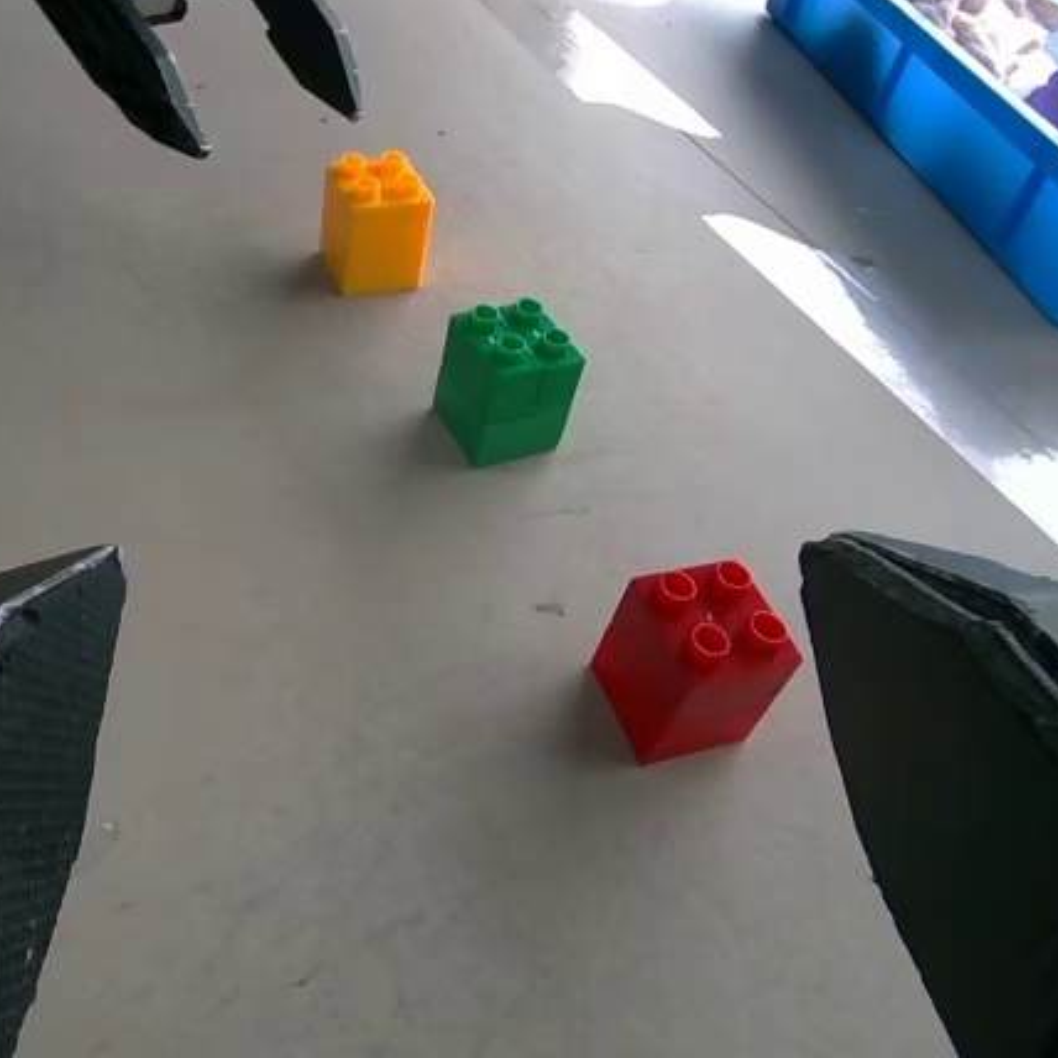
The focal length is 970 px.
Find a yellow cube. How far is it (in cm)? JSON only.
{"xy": [379, 206], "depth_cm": 32.2}
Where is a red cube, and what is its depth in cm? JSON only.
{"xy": [698, 656], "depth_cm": 20.8}
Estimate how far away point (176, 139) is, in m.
0.307
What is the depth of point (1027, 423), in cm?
34.1
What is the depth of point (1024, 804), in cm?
6.6
